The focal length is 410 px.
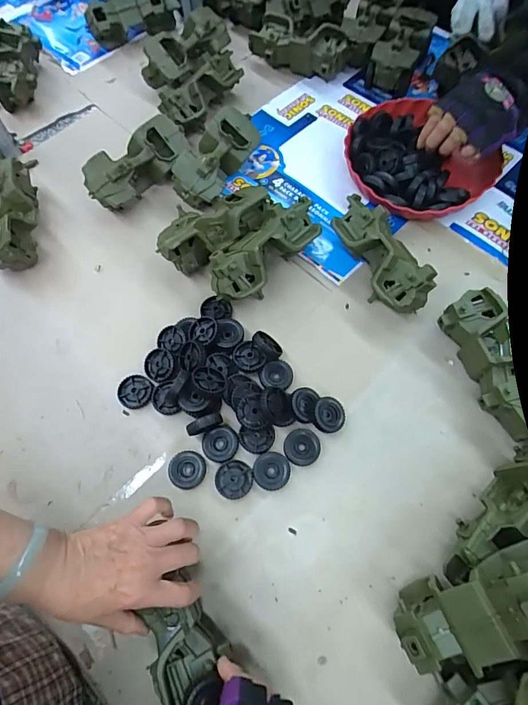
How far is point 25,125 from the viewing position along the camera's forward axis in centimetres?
77.4

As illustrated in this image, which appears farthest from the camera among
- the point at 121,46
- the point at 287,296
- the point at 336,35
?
the point at 121,46

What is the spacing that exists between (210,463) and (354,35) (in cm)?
84.2

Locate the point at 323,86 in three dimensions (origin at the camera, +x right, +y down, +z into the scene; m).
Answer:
(0.119, -0.535, 0.832)

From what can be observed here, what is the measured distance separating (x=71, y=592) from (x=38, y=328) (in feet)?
1.275

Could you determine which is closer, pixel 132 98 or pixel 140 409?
pixel 140 409

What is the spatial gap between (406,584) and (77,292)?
1.906 feet

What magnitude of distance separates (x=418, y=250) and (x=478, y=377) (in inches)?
8.87

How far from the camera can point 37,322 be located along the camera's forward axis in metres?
0.605

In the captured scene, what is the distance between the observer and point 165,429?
0.526 metres

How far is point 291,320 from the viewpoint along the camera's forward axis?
0.590 meters

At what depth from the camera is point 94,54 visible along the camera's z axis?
883 millimetres

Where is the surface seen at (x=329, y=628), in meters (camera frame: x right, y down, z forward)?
(0.069, 0.292, 0.438)

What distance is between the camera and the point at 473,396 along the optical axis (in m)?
0.545

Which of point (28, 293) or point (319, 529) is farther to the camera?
point (28, 293)

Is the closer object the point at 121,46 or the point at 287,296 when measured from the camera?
the point at 287,296

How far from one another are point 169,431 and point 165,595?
0.649 ft

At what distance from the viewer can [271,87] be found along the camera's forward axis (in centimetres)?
83.5

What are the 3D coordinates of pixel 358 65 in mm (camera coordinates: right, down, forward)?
(188, -572, 824)

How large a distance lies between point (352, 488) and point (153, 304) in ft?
1.196

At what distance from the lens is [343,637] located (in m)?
0.434

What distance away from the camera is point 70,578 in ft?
1.129

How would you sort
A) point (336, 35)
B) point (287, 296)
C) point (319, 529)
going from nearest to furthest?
point (319, 529) → point (287, 296) → point (336, 35)
